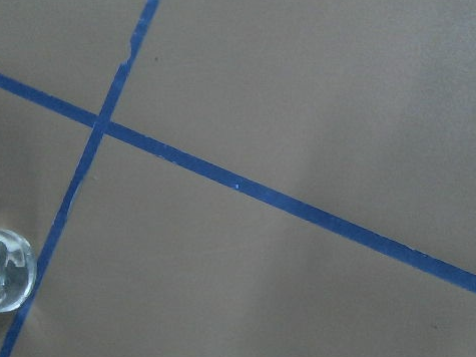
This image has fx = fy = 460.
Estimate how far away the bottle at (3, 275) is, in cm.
31.8
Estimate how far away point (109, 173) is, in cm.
32.8
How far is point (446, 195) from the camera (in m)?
0.279
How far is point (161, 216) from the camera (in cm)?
31.7
